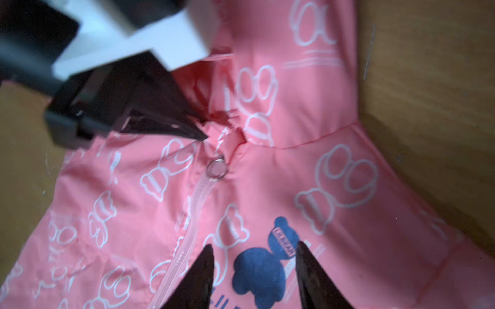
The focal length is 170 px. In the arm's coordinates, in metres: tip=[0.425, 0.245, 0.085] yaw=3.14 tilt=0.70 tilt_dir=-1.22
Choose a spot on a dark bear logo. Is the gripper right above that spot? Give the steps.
Dark bear logo: at (264, 267)
Going straight down, the gripper lands at: (268, 228)
Gap right in the picture ~ -0.003 m
Gap up in the picture ~ -0.029 m
Picture right, in the arm's axes = (cos(yaw), sin(yaw)) = (cos(3.14), sin(3.14)) = (-1.000, 0.002)
Picture up, in the arm's axes = (-sin(yaw), cos(yaw)) = (-0.002, -1.000)
Move = gap right * picture right + gap up * picture up = -0.003 * (-1.000, 0.002) + (-0.029) * (-0.002, -1.000) = (0.003, 0.029) m
New position = tip + move = (0.425, 0.245) + (0.003, 0.029) = (0.428, 0.274) m
Length of the move = sqrt(0.003**2 + 0.029**2) = 0.029 m
Lined up (within 0.02 m)? 0.029 >= 0.02, so no
